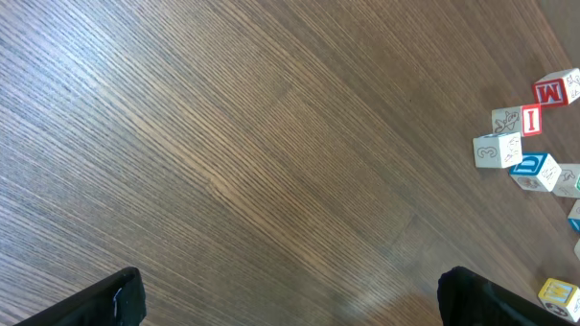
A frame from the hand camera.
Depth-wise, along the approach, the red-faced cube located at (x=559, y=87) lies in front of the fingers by 10.4in.
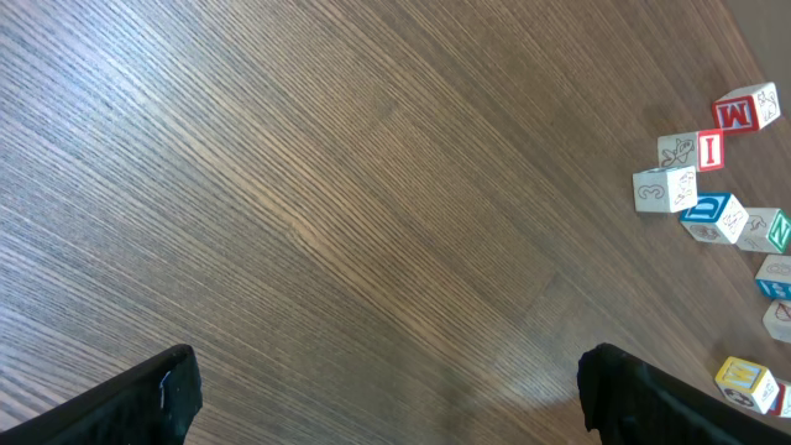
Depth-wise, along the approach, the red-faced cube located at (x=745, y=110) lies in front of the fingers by 10.2in.
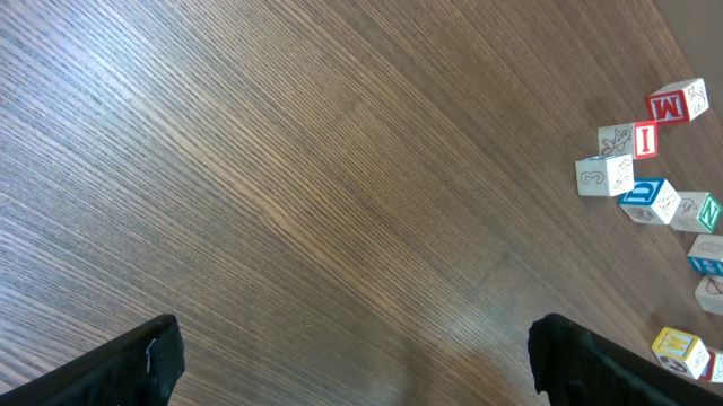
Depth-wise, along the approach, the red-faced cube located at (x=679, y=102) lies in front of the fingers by 10.2in.
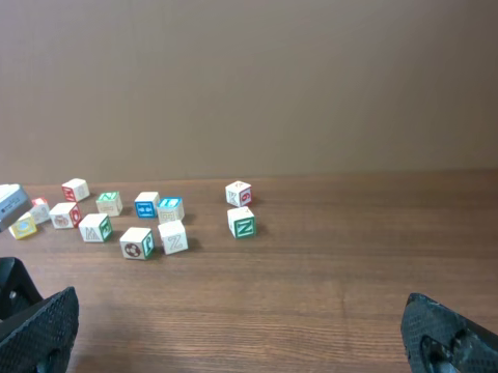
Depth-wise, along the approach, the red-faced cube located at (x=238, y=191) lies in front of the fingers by 15.7in.
